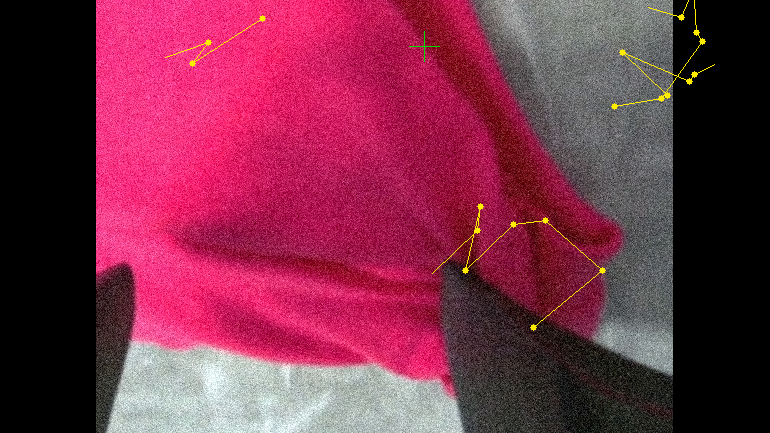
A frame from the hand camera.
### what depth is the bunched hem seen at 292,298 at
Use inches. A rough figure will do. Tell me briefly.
The bunched hem seen at 292,298 lies at roughly 6 inches from the camera.

